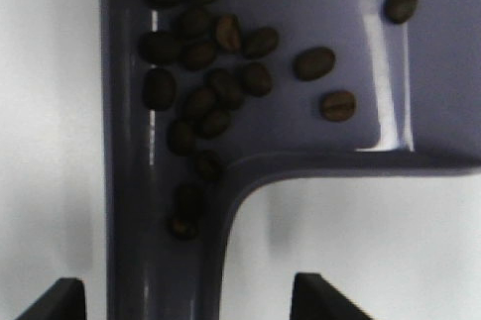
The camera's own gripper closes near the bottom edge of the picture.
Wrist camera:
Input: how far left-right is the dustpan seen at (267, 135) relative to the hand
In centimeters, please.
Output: From here, 2.4 centimeters right.
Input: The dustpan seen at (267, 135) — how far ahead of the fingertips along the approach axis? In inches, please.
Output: About 1.4 inches.
